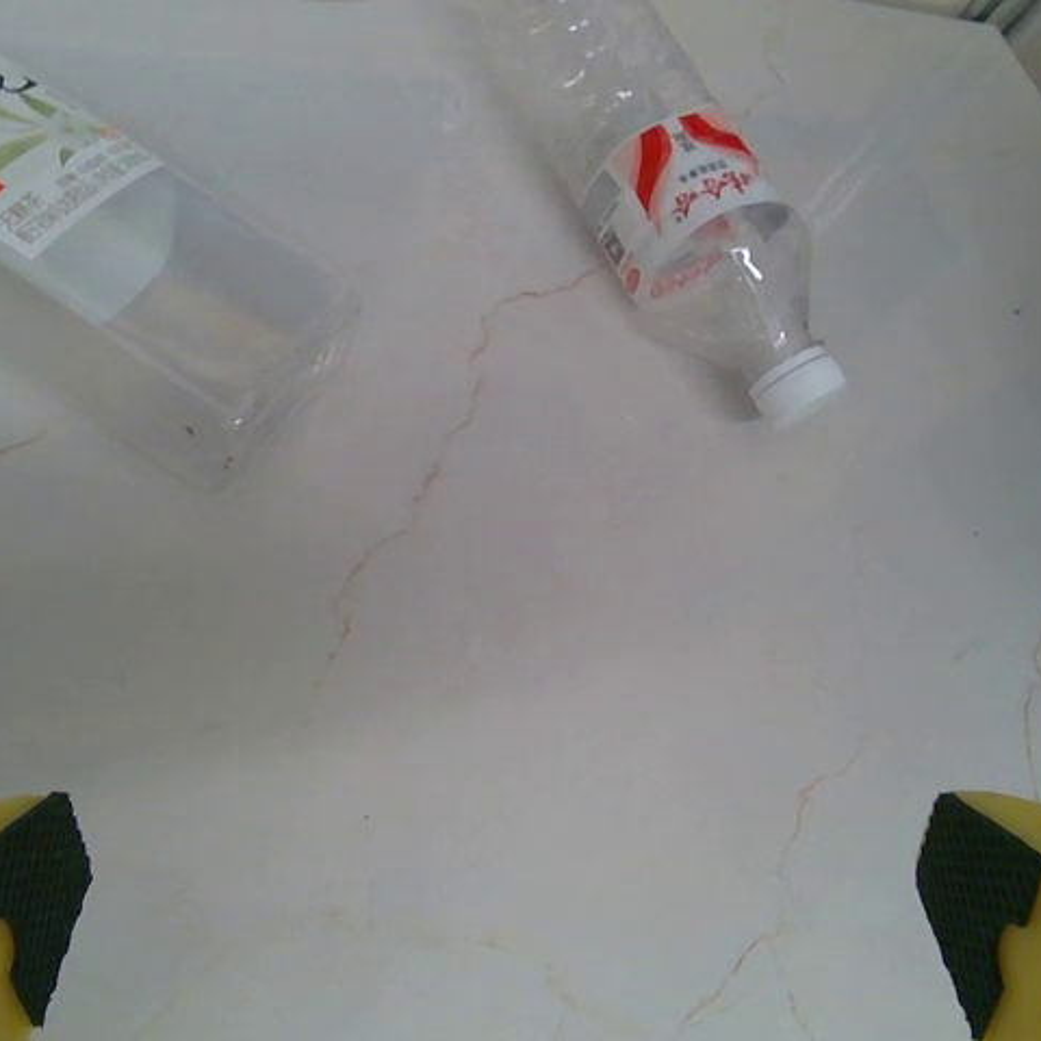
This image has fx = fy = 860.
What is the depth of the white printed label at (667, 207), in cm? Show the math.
Physical span ≈ 6.5 cm
Edge pixels: (603, 251), (751, 152)
Span in pixels = sqrt((751 - 603)^2 + (251 - 152)^2) = 178 px
Distance = focal length * physical span / span in pixels = 860 * 6.5 / 178 = 31.4 cm
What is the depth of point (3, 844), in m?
0.08
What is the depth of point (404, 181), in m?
0.34
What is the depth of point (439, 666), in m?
0.26
